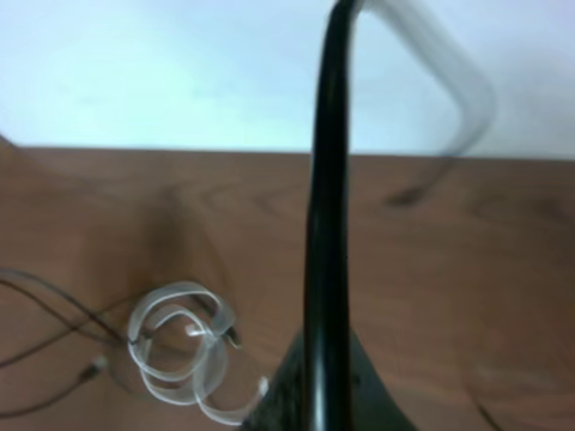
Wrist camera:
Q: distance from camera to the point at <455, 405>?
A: Roughly 425 millimeters
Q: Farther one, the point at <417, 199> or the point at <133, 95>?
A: The point at <133, 95>
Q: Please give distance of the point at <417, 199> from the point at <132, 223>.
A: Roughly 504 millimeters
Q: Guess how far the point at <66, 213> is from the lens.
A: Roughly 804 millimeters
